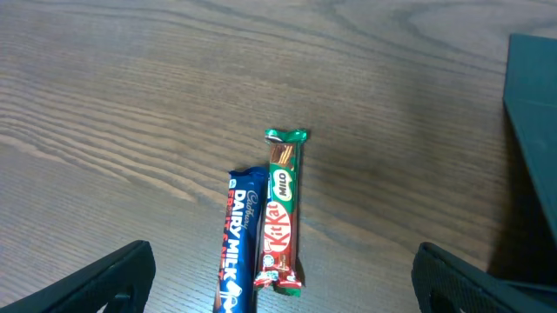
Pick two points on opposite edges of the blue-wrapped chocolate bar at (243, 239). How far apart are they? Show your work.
Real size: about 2.8 cm
Endpoints: (223, 238), (256, 241)
Size in pixels = sqrt((256 - 223)^2 + (241 - 238)^2) = 33 px
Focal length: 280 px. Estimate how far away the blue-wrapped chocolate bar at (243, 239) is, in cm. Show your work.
Distance from the camera = focal length * real size / size in pixels = 280 * 2.8 / 33 = 23.8 cm
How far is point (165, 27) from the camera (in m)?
0.34
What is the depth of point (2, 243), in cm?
28.3
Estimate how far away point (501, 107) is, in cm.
26.2
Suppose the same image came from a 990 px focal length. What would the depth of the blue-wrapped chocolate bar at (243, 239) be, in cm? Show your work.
Distance from the camera = focal length * real size / size in pixels = 990 * 2.8 / 33 = 84.0 cm
